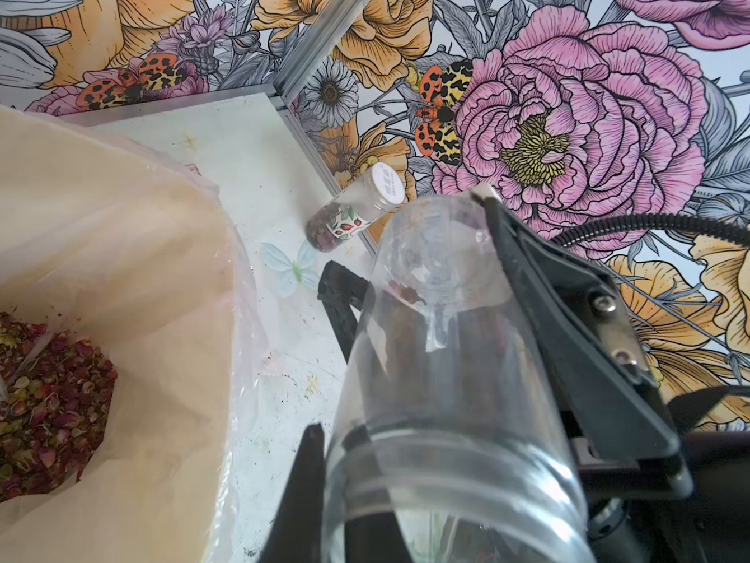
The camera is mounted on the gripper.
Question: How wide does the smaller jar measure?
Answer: ~6.1 centimeters

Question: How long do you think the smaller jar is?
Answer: ~17.8 centimeters

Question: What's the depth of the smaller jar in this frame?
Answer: ~52.2 centimeters

